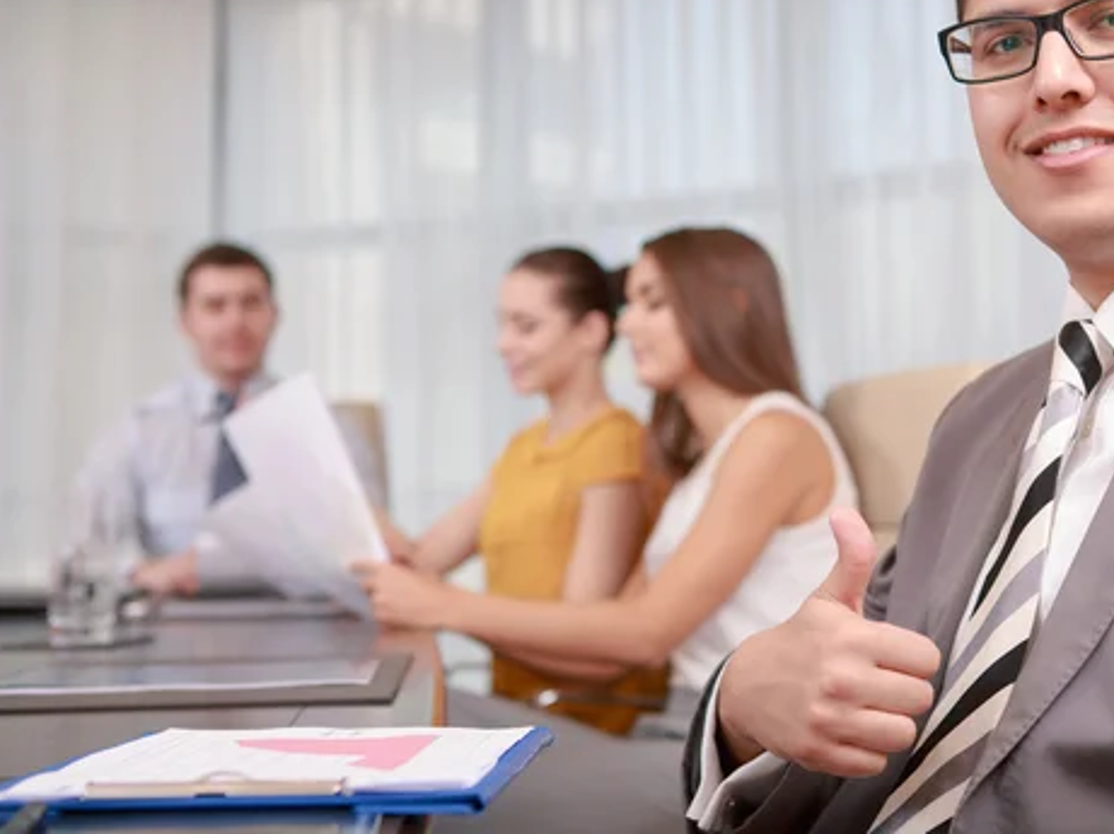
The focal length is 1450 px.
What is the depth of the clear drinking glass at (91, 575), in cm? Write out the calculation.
Edge pixels: (103, 520), (97, 647)
Actual span: about 17.3 cm
Apparent span = sqrt((103 - 97)^2 + (647 - 520)^2) = 127 px
Distance from the camera = focal length * actual span / apparent span = 1450 * 17.3 / 127 = 197.5 cm
